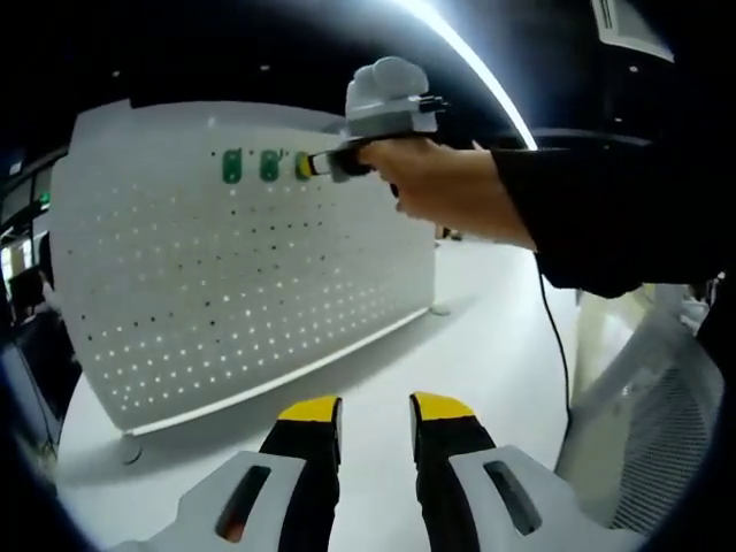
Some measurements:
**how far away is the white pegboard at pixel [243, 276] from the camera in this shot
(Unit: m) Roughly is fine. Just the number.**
0.28

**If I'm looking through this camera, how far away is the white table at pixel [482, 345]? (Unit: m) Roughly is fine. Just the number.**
0.42

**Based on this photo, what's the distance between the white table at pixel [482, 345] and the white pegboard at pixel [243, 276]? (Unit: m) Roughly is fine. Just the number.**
0.42

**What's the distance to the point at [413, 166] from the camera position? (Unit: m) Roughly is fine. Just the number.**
0.16

